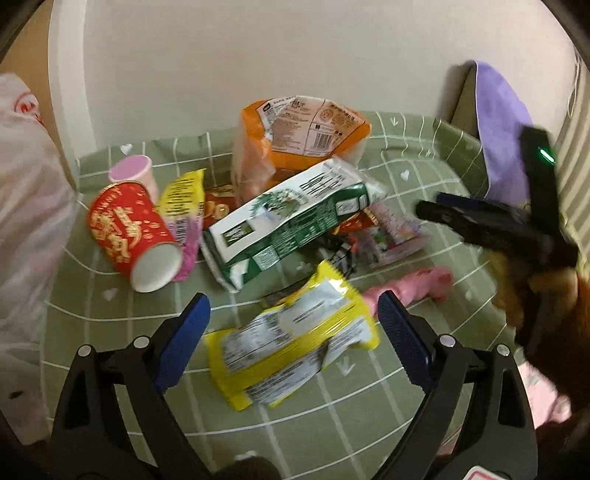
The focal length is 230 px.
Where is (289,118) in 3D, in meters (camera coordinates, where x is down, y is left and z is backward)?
(-0.102, 0.002, -0.177)

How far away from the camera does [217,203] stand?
0.22 metres

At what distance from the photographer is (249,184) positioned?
19.6 cm

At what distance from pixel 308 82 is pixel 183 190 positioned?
0.20 m

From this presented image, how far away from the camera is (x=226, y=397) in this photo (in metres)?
0.12

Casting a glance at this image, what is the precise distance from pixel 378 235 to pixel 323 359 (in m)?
0.14

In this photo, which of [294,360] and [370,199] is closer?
[294,360]

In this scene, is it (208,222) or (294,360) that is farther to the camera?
(208,222)

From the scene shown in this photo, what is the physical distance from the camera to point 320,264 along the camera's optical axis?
17.7 cm

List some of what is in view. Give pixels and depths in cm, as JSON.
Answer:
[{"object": "red paper cup", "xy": [133, 236], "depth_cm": 12.9}, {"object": "pink cup", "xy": [133, 174], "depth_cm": 16.8}, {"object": "green-and-white bag", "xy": [288, 218], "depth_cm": 17.5}, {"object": "orange bag", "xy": [302, 129], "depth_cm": 19.5}, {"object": "yellow snack wrapper", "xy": [291, 347], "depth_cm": 14.0}, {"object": "pink wrapper", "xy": [409, 288], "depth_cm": 18.1}]

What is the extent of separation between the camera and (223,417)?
0.372 feet

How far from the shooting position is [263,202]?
0.632 ft

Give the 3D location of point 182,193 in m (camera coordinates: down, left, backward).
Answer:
(-0.044, 0.110, -0.205)

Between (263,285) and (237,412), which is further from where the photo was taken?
(263,285)

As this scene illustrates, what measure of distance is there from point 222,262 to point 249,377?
8.8 cm

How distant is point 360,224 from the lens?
0.731 ft

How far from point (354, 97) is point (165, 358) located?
348mm

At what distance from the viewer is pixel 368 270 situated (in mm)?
220
